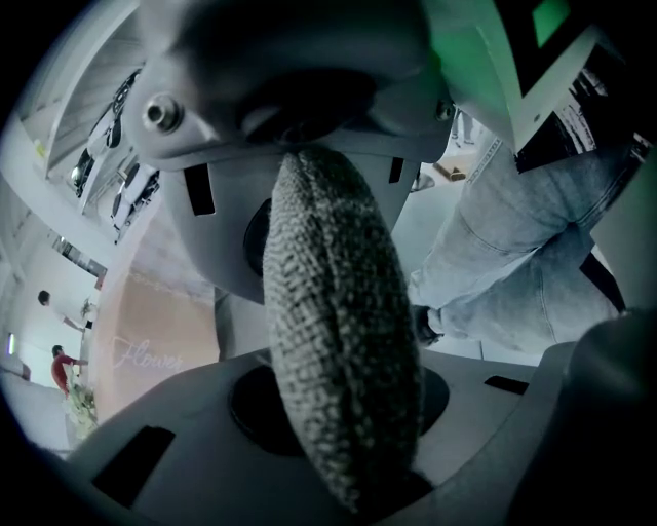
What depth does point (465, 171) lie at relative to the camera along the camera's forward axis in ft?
4.088

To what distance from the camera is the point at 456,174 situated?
4.347ft

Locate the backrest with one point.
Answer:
[339,338]
